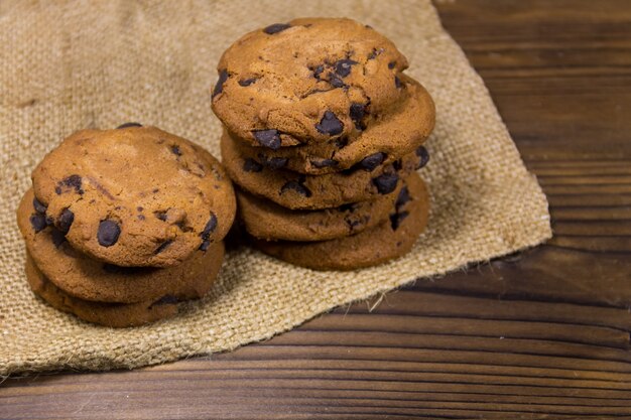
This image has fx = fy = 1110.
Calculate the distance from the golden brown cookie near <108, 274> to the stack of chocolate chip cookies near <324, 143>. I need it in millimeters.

77 mm

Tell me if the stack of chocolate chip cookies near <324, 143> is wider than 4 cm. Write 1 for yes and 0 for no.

1

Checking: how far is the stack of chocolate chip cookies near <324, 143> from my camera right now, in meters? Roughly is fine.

0.33 m

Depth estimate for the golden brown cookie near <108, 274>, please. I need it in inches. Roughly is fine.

13 in

